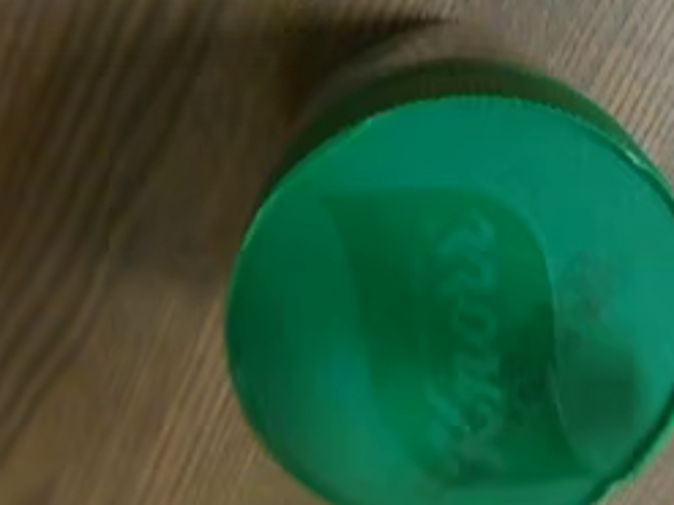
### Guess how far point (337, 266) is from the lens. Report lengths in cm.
It's 11.6 centimeters away.

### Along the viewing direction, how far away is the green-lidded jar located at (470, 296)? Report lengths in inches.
Approximately 4.6 inches.

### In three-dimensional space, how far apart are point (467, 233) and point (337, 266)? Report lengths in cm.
I get 1.7 centimeters.

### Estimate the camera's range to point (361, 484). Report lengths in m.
I'd estimate 0.127 meters.

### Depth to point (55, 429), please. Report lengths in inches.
Roughly 8.9 inches from the viewpoint.

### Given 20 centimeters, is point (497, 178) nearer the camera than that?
yes

